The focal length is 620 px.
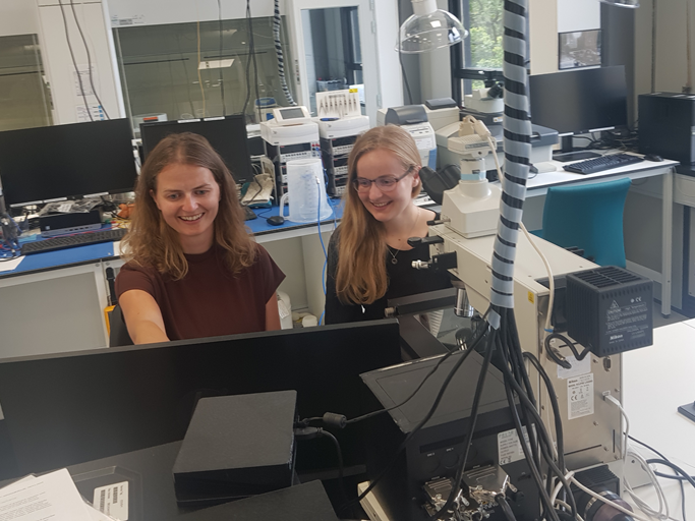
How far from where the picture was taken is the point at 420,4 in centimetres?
212

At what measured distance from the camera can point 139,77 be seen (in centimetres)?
488

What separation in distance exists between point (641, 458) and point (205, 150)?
4.32ft

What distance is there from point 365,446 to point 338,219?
2.26 m

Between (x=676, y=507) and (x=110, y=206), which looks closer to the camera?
(x=676, y=507)

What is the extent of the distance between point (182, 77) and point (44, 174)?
2.33m

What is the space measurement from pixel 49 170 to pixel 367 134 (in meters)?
1.83

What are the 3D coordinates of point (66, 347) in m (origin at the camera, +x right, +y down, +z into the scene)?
(-1.49, 0.46, 3.23)

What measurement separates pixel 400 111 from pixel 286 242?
0.99 m

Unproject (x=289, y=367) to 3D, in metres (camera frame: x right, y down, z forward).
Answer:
(-0.08, 0.14, 0.80)

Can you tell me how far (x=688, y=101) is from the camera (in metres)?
3.29

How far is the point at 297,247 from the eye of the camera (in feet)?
12.0

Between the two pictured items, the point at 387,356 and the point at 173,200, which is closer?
the point at 387,356

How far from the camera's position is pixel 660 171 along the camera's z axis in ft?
10.9

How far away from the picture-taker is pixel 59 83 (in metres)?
4.06

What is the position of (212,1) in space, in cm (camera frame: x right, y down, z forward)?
(-104, -199, 474)

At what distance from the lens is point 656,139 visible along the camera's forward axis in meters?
3.51

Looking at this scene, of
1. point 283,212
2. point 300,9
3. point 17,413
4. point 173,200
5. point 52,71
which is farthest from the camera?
point 300,9

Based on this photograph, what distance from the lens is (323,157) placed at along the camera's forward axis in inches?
133

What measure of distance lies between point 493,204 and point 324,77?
4547mm

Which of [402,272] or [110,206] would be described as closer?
[402,272]

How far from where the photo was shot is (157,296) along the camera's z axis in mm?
1697

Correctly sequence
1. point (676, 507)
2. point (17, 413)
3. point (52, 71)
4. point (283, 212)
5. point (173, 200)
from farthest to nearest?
point (52, 71) > point (283, 212) > point (173, 200) > point (676, 507) > point (17, 413)
